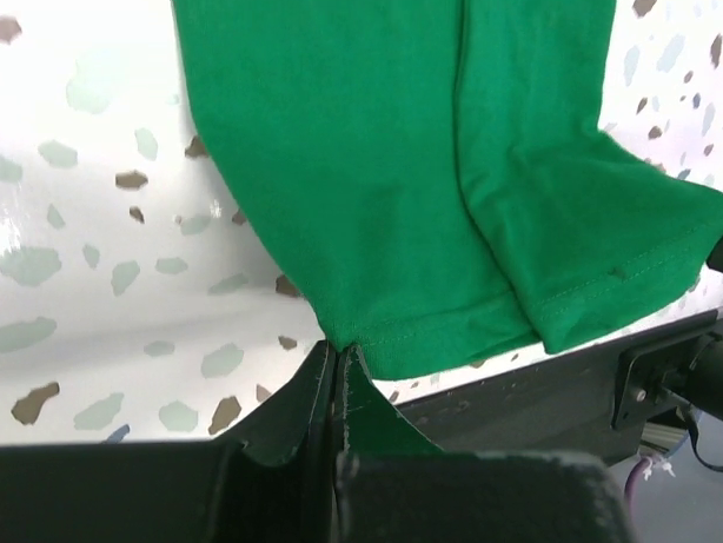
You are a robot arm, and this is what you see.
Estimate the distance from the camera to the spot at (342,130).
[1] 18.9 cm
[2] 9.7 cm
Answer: 1
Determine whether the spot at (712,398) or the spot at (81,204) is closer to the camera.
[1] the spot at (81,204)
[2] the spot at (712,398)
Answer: 1
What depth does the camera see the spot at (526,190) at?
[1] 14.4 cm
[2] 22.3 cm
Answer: 2
